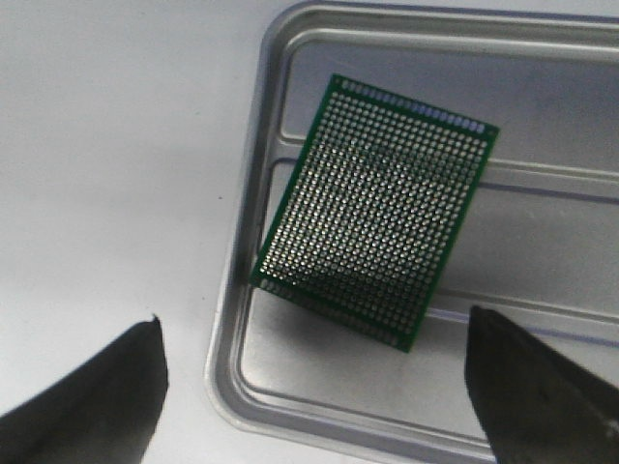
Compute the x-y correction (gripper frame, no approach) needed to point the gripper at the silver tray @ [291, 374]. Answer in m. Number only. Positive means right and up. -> [-0.01, -0.04]
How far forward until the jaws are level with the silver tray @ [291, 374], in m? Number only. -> 0.04
